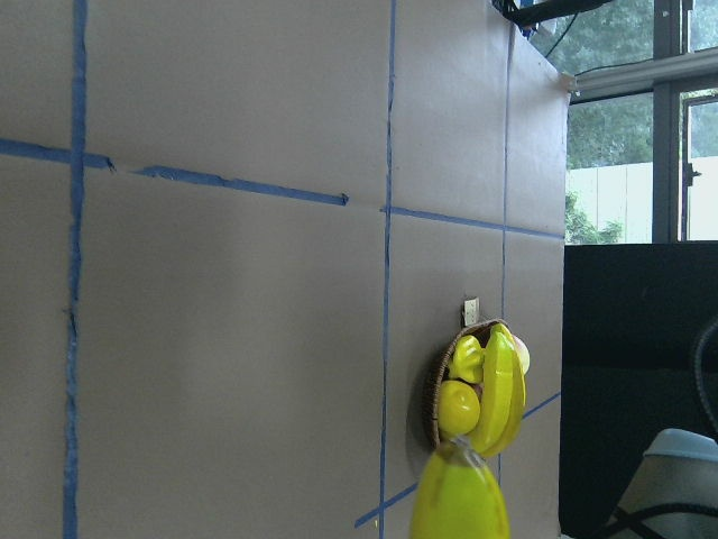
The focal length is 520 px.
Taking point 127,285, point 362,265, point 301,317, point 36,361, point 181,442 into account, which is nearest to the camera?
point 36,361

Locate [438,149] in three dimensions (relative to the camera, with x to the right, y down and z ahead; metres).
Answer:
(0.119, -0.186, 0.791)

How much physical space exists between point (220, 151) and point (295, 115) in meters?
0.111

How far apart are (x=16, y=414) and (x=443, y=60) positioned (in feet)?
2.357

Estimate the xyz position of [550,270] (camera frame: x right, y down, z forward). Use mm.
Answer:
(459, -6, 1255)

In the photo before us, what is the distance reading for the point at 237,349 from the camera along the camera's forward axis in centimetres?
48.8

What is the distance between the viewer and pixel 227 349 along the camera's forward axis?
47.8 centimetres

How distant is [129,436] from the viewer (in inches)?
15.89

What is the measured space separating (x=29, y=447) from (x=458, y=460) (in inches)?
12.06

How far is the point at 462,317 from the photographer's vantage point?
87.1 centimetres

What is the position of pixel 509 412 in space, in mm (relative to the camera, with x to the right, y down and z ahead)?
(220, 206, 766)

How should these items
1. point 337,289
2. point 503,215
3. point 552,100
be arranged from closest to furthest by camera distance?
1. point 337,289
2. point 503,215
3. point 552,100

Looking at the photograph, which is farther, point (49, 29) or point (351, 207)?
point (351, 207)

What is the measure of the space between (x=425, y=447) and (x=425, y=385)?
0.319 ft

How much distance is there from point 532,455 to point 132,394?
1.001m

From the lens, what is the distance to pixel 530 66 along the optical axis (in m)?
1.116

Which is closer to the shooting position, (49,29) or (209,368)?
(49,29)

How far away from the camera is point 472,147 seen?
2.921 feet

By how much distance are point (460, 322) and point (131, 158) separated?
1.971 ft

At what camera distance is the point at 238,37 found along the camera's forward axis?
482 mm

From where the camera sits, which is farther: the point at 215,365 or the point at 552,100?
the point at 552,100

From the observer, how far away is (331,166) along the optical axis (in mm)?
593

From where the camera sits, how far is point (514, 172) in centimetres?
105.2
